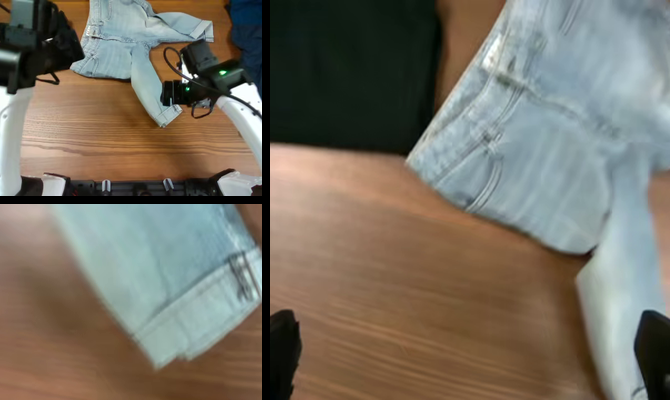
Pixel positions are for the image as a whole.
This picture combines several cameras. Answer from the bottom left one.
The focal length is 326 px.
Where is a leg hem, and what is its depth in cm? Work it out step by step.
Pixel: (200, 323)
Opposite edges: (191, 288), (226, 333)
Size in pixels = √((226 − 191)² + (333 − 288)²) = 57 px
Physical size ≈ 4.8 cm
Depth = focal length × physical size / size in pixels = 326 × 4.8 / 57 = 27.5 cm
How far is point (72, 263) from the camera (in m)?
0.288
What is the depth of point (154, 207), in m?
0.258
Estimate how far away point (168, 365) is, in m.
0.293
